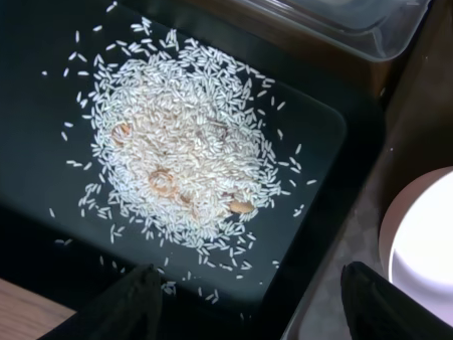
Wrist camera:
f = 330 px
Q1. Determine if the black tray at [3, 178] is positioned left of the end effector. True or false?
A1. True

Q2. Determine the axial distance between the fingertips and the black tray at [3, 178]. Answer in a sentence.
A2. The axial distance from the jaws to the black tray at [3, 178] is 4.8 inches.

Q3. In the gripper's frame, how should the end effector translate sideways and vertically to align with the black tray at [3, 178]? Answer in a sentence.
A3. Aligning the claw with the black tray at [3, 178] in gripper coordinates takes 6.6 inches to the left and 1.3 inches down.

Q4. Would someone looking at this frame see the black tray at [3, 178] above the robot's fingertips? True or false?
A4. True.

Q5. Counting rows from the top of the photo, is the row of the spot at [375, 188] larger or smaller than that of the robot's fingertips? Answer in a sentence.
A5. The row number is smaller for the spot at [375, 188].

